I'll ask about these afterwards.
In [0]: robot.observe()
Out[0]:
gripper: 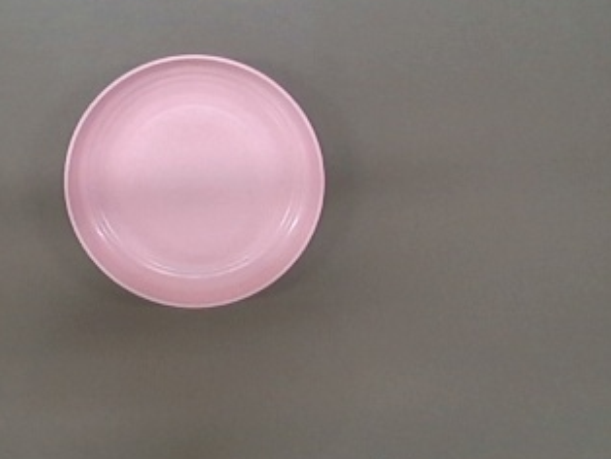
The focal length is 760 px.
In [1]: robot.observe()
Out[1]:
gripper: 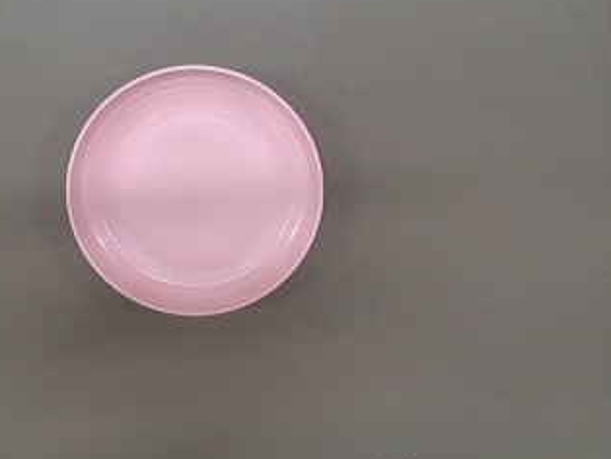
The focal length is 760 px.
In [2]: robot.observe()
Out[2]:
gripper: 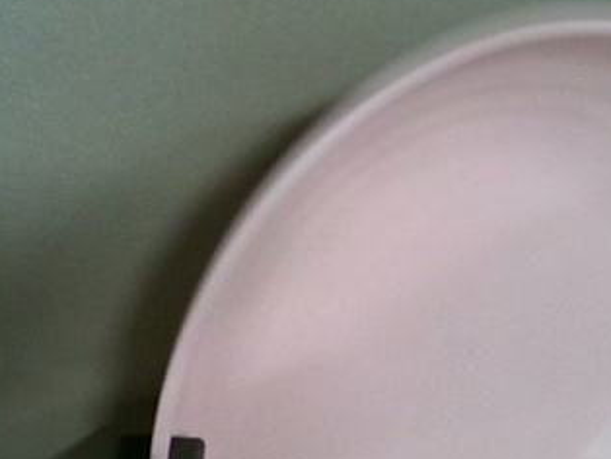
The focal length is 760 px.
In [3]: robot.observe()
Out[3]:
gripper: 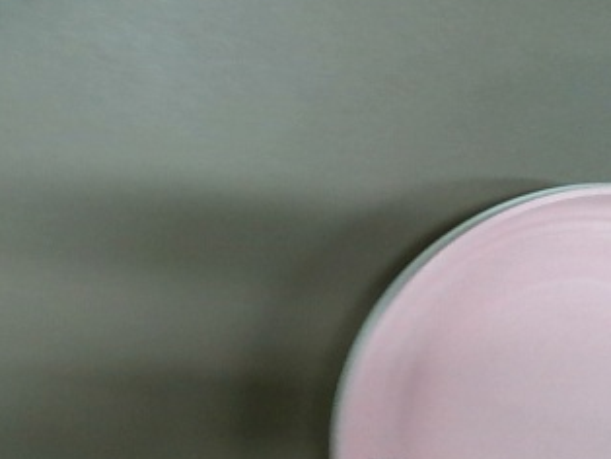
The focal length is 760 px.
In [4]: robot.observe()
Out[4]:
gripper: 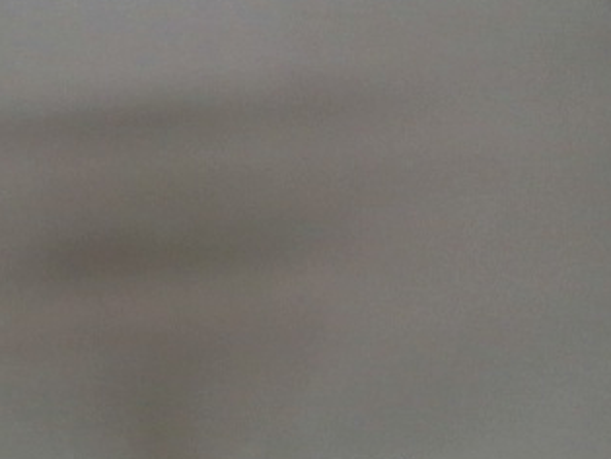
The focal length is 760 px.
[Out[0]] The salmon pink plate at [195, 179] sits 23.2 inches from the camera.
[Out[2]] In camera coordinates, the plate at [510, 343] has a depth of 7.8 inches.
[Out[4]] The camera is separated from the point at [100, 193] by 21.9 inches.
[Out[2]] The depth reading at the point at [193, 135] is 6.4 inches.
